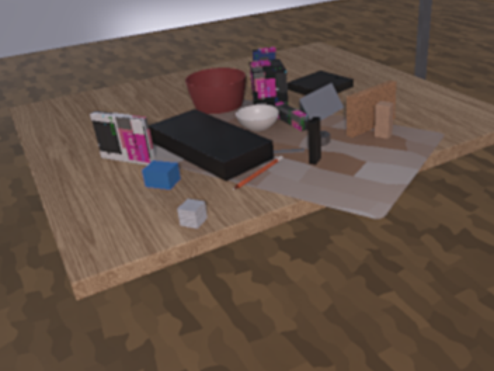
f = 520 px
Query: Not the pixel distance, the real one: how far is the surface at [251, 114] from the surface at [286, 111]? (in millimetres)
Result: 81 millimetres
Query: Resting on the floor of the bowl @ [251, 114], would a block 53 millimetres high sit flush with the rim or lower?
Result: nope
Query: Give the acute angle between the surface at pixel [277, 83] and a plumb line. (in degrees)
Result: 0°
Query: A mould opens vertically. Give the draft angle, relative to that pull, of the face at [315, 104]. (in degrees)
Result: 32°
